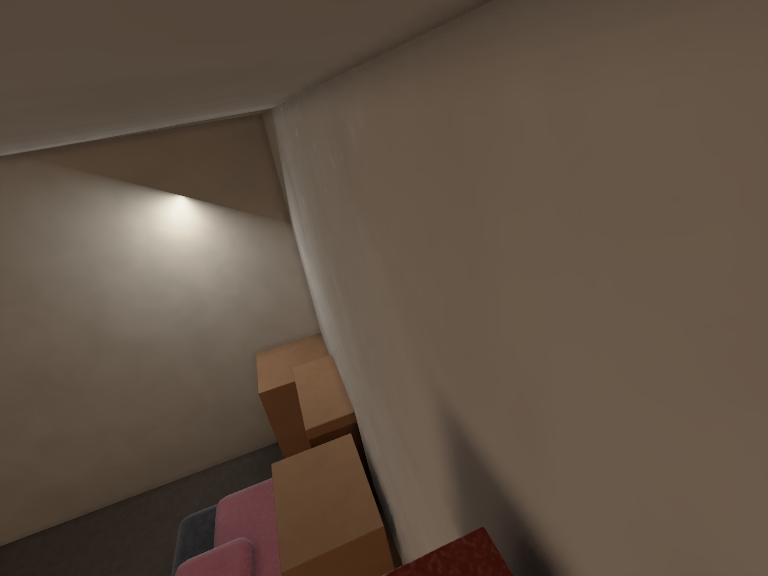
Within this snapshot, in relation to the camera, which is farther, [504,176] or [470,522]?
[470,522]

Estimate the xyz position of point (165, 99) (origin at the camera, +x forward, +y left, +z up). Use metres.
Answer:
(0.397, 0.234, 0.202)

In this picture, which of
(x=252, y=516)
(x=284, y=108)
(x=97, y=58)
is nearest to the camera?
(x=97, y=58)

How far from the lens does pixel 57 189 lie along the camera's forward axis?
208.7 cm

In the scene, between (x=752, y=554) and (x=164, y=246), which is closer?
(x=752, y=554)

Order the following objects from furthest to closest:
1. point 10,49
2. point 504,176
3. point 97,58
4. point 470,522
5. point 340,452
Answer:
point 340,452 > point 470,522 > point 504,176 > point 97,58 > point 10,49

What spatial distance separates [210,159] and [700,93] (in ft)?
8.424

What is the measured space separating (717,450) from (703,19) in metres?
0.145

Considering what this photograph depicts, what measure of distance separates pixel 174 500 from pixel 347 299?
2.991 metres

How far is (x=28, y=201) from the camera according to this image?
6.774ft

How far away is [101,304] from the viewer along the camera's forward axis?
7.837 feet

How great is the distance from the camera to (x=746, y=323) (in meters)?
0.117

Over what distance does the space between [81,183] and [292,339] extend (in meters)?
1.645

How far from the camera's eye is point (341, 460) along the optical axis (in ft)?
5.625

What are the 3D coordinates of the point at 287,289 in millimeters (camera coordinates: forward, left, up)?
(2771, 723, -11)

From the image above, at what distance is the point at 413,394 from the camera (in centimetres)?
57.1

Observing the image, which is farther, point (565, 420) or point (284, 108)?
point (284, 108)

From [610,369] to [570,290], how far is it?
0.041 meters

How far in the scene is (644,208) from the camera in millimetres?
138

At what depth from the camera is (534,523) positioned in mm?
300

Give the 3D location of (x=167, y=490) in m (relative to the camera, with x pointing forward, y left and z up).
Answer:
(3.014, 1.764, -1.649)

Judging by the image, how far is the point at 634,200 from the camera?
0.141 m

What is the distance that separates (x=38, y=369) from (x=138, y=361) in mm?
558
